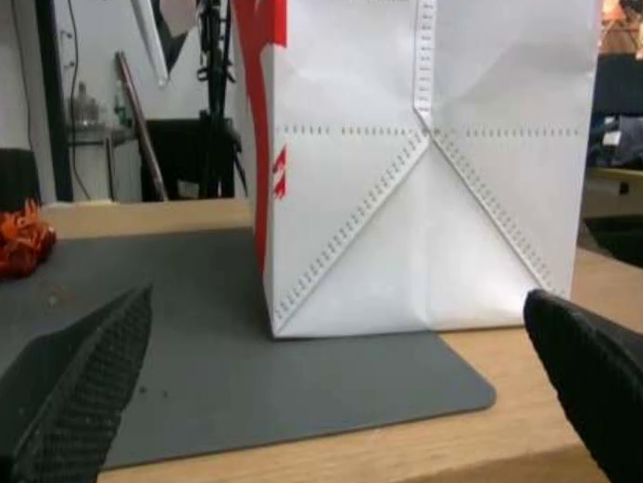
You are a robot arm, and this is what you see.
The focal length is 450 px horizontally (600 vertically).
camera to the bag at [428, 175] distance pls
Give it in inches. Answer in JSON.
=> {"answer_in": 10.7}
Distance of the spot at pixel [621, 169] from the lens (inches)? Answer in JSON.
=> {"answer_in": 45.2}
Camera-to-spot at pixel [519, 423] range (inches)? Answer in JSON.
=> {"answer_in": 7.8}
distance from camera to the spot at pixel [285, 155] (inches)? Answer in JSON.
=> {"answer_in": 10.1}
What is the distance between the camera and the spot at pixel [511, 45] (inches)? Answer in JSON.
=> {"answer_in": 10.6}
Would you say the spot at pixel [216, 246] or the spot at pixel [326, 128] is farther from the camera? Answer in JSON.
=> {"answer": "spot at pixel [216, 246]"}
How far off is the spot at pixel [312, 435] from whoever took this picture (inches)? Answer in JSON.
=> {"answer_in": 7.5}
